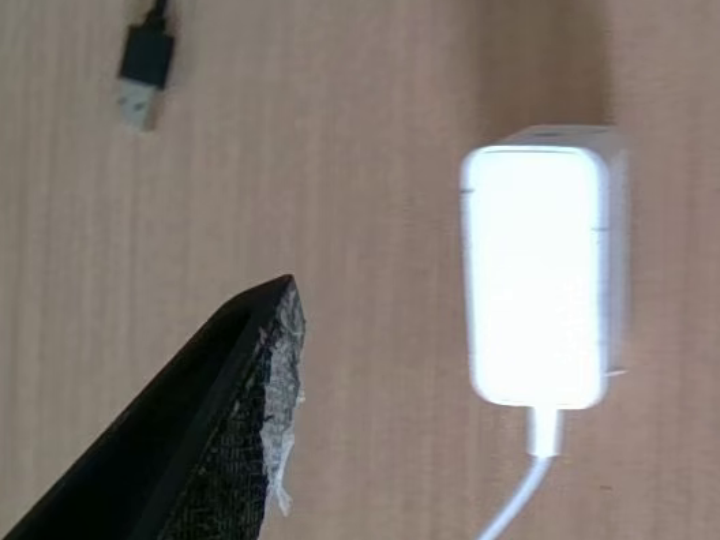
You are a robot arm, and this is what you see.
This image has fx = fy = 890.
- range to the adapter at (536,273): 18.2 cm.
- point (468,342)–the adapter at (536,273) distance: 6.9 cm.
- line length point (630,476) to point (29,342): 19.5 cm.
- nearest pick (point (173,509), point (353,381)): Point (173,509).
